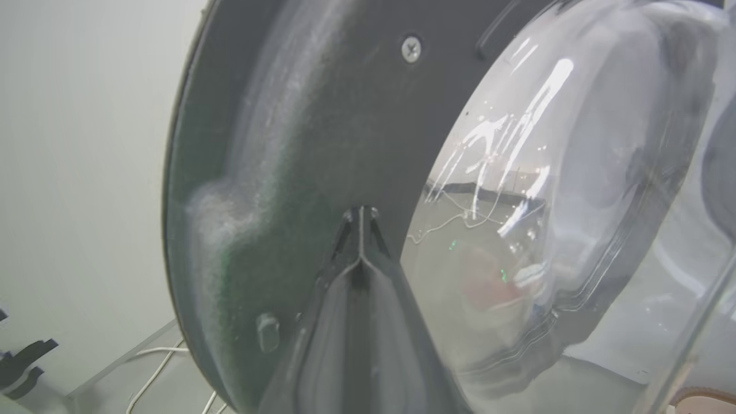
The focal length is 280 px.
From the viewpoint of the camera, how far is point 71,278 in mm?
574

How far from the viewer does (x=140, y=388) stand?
0.655 metres

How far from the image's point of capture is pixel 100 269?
1.934 ft

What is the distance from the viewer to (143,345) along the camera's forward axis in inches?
28.51

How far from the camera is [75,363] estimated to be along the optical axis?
594 mm

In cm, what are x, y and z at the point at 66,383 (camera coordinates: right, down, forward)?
(-67.6, 42.0, 59.7)

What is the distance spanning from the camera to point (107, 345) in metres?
0.642

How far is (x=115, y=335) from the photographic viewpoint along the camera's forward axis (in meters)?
0.651

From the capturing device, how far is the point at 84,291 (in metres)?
0.578

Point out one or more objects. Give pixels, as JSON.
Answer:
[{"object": "black ring", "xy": [321, 115]}]

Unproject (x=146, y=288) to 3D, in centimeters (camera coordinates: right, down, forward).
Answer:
(-53.3, 21.9, 68.0)
